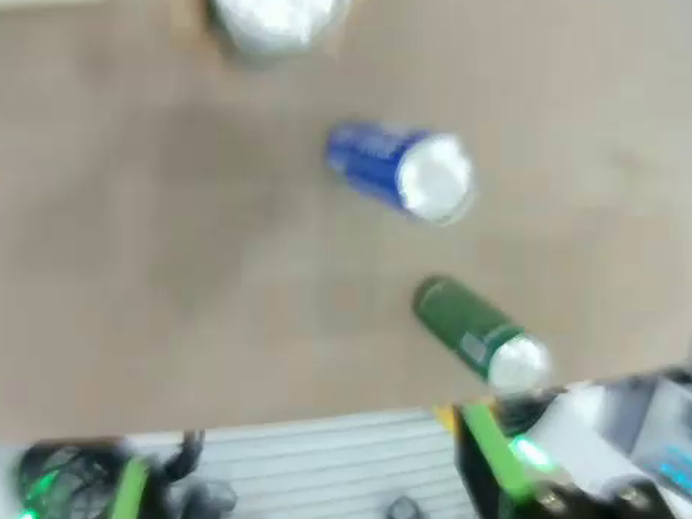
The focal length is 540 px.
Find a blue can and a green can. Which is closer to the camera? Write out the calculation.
Blue can: pixel (399, 173), depth: about 28.9 cm
Green can: pixel (481, 336), depth: about 38.2 cm
Comparison: 28.9 < 38.2
Closer: blue can
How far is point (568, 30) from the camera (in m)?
0.426
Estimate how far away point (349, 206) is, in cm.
42.9
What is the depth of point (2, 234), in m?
0.359
